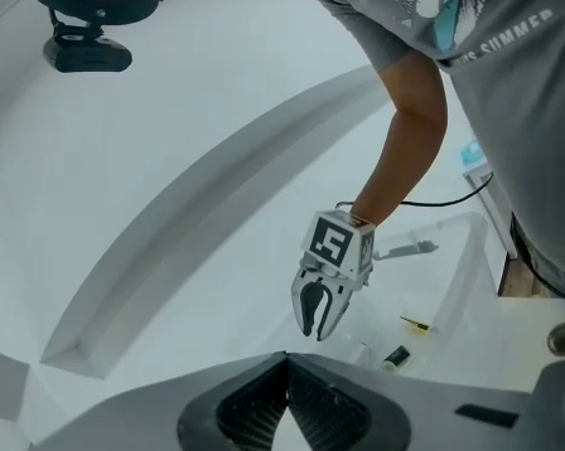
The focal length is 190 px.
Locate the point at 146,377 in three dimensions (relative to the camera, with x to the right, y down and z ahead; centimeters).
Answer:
(-41.3, 43.4, 38.6)

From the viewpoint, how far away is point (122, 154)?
1.235 feet

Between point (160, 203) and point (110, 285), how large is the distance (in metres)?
0.286

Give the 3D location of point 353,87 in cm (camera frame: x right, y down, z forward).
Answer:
(32.4, -65.9, 78.8)

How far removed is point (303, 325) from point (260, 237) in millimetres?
316

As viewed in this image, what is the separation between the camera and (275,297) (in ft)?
1.677

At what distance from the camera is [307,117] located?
702 mm

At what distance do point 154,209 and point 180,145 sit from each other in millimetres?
158

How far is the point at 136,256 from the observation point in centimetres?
45.6

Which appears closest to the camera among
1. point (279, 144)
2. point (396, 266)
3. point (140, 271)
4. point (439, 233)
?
point (439, 233)

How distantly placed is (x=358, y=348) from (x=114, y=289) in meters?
0.746

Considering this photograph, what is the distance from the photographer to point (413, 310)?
0.454 metres

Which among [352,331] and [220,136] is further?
[352,331]

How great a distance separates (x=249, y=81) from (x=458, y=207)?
39.88 inches

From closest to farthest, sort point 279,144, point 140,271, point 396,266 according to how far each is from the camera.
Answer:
point 396,266, point 140,271, point 279,144

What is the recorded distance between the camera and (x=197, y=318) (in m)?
0.463

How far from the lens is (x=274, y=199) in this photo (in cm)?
59.0

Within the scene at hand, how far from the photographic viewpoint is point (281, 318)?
1.635 ft

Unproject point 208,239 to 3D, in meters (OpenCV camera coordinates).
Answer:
(-0.211, 0.038, 0.526)

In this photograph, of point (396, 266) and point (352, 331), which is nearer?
point (396, 266)

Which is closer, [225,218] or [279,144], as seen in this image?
[225,218]

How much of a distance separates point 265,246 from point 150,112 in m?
0.479

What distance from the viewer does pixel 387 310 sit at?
0.501 m
